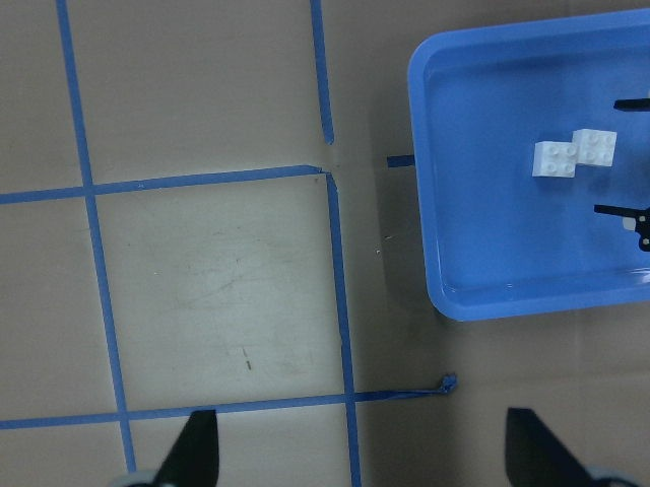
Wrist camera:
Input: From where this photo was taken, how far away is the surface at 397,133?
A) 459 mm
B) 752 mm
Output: A
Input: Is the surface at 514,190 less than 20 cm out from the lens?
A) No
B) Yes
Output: A
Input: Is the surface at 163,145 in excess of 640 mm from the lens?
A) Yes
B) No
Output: B
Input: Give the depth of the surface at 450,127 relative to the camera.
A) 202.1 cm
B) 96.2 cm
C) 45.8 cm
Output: C
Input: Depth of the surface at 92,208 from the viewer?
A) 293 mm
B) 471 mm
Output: B
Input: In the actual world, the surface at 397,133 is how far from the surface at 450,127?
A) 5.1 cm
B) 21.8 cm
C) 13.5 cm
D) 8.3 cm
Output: A
